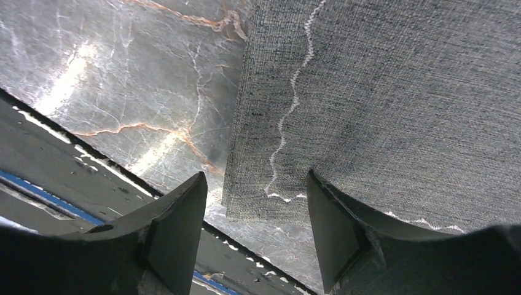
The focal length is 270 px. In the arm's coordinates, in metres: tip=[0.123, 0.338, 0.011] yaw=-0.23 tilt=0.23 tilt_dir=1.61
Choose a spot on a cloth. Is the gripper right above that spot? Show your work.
Cloth: pixel (378, 104)
Spot straight below the gripper: (256, 178)
Gap right in the image ≈ 0.055 m
Gap up in the image ≈ 0.048 m
Image right, in the arm's axes = (cos(yaw), sin(yaw)) = (cos(-0.23), sin(-0.23)) = (0.974, -0.228)
Image up, in the arm's axes = (-sin(yaw), cos(yaw)) = (0.228, 0.974)
Move = gap right · image right + gap up · image up = 0.055 · (0.974, -0.228) + 0.048 · (0.228, 0.974) = (0.065, 0.034) m
Target = tip + move = (0.123, 0.338) + (0.065, 0.034) = (0.188, 0.372) m
Length of the move = √(0.065² + 0.034²) = 0.073 m
Lined up (within 0.02 m)? 0.073 ≥ 0.02, so no
